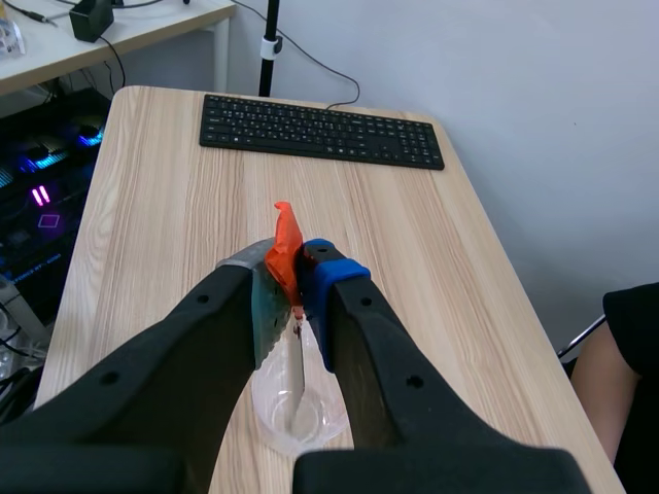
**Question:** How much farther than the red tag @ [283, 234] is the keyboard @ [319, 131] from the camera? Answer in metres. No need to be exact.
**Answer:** 0.57

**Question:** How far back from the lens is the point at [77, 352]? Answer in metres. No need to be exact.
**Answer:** 0.40

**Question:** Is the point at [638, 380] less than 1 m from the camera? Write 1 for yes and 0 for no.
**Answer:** 1

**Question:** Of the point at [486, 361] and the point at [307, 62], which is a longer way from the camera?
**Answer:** point at [307, 62]

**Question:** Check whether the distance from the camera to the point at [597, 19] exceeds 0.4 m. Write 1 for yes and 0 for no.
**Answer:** 1

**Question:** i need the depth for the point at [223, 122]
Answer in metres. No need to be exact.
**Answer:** 0.64

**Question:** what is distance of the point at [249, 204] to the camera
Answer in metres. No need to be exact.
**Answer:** 0.57

